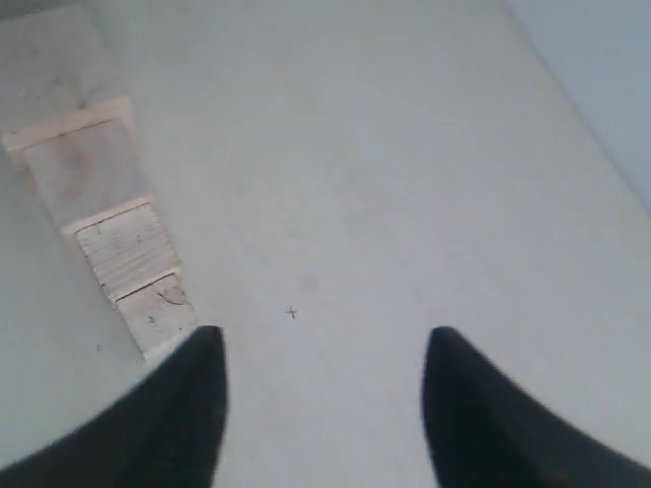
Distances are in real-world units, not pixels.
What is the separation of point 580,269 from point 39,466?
0.49m

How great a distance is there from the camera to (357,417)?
0.37m

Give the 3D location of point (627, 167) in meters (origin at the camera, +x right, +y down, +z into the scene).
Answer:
(0.305, -0.057, 0.510)

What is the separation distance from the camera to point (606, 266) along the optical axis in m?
0.48

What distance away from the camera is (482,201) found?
0.47 m

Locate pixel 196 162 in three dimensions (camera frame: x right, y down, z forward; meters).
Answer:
(-0.105, -0.051, 0.415)

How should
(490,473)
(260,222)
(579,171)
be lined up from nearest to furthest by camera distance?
(490,473)
(260,222)
(579,171)

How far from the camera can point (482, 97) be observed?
512 mm

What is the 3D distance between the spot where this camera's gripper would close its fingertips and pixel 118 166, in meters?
0.26

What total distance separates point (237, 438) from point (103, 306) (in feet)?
0.44

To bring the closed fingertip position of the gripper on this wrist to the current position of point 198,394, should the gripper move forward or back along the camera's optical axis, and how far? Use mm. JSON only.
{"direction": "back", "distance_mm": 26}

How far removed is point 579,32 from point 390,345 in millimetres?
356

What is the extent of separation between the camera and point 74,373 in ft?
1.12

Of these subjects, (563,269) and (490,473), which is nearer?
(490,473)

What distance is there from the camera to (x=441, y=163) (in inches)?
18.58

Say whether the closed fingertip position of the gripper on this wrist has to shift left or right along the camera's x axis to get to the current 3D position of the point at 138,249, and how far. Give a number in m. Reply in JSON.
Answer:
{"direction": "left", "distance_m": 0.119}

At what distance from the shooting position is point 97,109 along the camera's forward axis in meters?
0.33

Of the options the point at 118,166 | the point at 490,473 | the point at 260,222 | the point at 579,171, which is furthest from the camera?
the point at 579,171

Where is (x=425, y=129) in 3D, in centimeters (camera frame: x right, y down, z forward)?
(9.7, -9.1, 48.1)

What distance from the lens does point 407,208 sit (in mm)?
447

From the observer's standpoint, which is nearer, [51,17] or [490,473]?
[490,473]

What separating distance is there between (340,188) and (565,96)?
28.2 cm

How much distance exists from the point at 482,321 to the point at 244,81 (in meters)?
0.30

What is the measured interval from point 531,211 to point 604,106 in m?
0.14

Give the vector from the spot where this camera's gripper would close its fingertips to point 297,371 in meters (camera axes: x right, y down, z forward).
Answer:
(-0.019, 0.078, 0.256)

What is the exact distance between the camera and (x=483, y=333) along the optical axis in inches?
16.63
